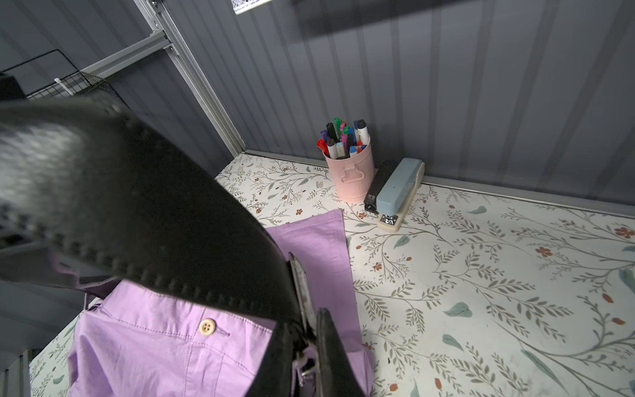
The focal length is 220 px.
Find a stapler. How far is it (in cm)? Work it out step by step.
Pixel: (395, 197)
Opposite edges: (380, 228), (414, 158)
Size in the image = sqrt((414 - 380)^2 + (228 - 158)^2) = 78 px
Physical size ≈ 14.1 cm
Depth = focal length * physical size / size in the image = 220 * 14.1 / 78 = 39.8 cm
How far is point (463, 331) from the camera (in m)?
0.281
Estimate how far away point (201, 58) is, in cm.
64.1
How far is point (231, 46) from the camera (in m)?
0.547
